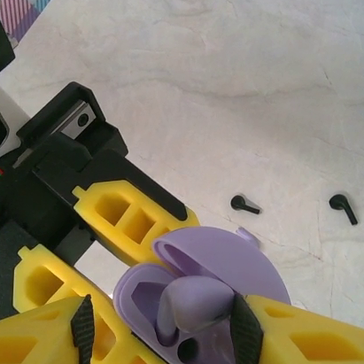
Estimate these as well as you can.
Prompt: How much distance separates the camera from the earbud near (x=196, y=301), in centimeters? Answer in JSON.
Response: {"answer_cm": 9.0}

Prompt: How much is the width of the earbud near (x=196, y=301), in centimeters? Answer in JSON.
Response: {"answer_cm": 1.4}

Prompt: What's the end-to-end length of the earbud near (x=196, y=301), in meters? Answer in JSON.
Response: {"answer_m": 0.023}

